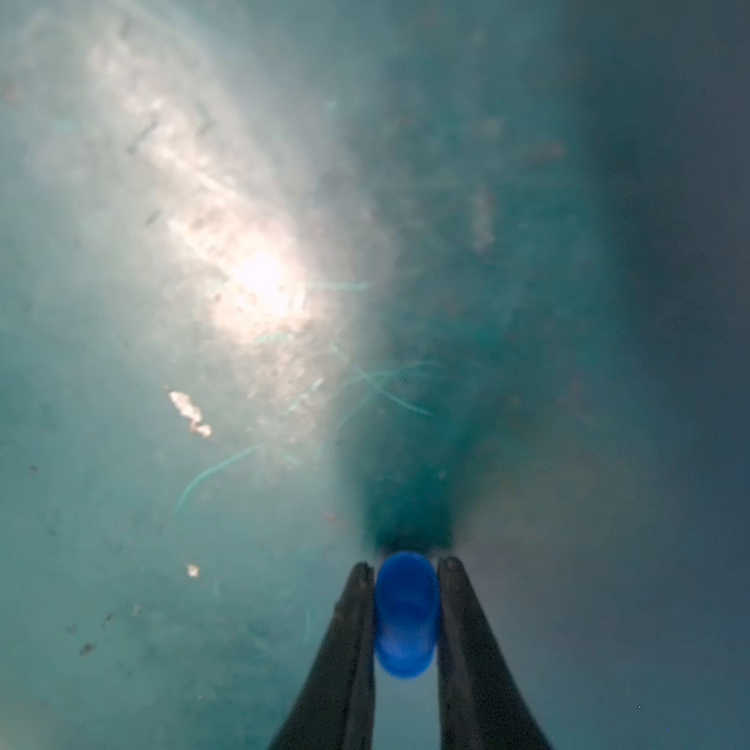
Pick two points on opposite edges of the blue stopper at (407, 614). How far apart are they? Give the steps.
Actual size ≈ 1.3 cm
Endpoints: (376, 615), (439, 614)
Size in the image = √((439 - 376)² + (615 - 614)²) = 63 px
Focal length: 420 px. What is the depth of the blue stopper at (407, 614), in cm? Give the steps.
Distance = focal length × actual size / size in the image = 420 × 1.3 / 63 = 8.7 cm
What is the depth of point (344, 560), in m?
0.102
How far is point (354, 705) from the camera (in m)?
0.074
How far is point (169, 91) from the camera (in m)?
0.073
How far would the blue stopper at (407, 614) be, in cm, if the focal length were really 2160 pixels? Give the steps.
Distance = focal length × actual size / size in the image = 2160 × 1.3 / 63 = 44.6 cm
